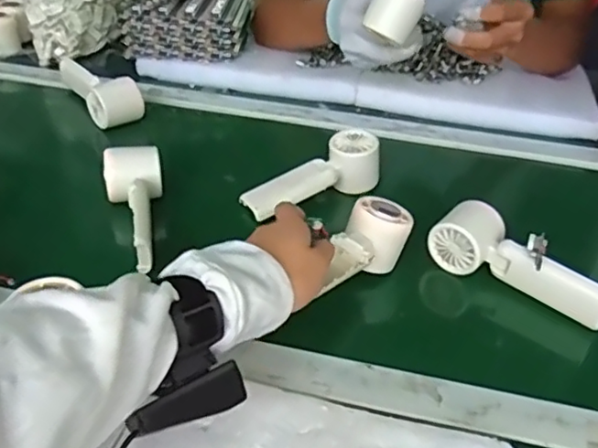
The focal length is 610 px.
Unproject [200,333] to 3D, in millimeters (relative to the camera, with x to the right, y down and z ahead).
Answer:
(-58, 65, 360)

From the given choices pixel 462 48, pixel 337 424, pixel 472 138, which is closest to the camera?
pixel 337 424

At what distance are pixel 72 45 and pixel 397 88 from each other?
49.7cm

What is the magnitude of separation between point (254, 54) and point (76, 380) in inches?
27.76

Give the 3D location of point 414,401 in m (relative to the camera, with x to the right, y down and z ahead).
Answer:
(0.087, 0.134, 0.457)

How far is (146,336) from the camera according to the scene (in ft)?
1.07

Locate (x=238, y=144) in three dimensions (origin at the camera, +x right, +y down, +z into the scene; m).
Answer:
(-0.099, -0.131, 1.005)

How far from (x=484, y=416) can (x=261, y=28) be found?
0.73 metres

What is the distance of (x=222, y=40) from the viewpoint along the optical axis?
887 millimetres

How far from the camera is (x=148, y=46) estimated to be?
2.911 ft

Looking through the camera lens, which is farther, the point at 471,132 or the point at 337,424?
the point at 471,132

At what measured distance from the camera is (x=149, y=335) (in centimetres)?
32.9

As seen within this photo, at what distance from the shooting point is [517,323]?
56.9 centimetres

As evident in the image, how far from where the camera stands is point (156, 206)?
646 mm

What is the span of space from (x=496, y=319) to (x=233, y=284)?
31.1 centimetres

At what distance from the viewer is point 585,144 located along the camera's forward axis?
787 mm

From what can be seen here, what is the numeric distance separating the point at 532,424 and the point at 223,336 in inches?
9.26

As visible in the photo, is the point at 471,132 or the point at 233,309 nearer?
the point at 233,309

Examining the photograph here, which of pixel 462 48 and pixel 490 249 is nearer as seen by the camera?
pixel 490 249

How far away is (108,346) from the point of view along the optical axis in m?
0.31

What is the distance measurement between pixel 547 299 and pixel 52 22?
2.585 ft

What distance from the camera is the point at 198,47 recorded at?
0.89 m

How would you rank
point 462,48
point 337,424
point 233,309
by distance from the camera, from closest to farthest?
point 233,309
point 337,424
point 462,48
